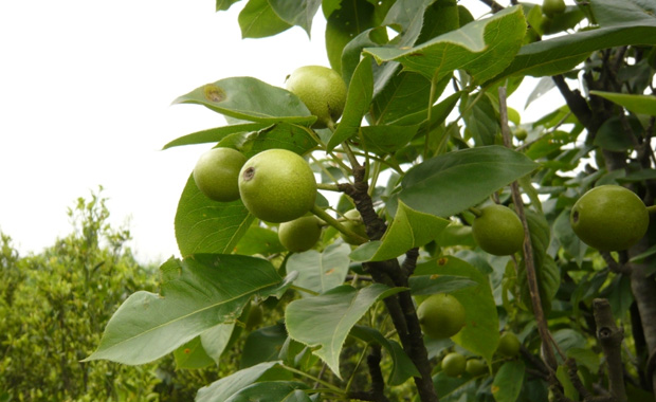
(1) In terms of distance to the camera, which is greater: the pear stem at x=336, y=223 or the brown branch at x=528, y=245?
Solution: the brown branch
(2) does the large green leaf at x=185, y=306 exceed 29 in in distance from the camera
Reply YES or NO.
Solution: NO
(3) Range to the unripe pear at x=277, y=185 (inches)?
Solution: roughly 16.2 in
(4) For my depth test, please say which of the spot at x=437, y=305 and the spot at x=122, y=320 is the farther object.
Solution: the spot at x=437, y=305
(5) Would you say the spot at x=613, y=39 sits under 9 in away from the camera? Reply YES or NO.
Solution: NO
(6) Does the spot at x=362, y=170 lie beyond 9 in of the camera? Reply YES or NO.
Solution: YES
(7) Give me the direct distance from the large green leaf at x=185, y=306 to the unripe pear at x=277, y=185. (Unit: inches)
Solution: roughly 3.6 in
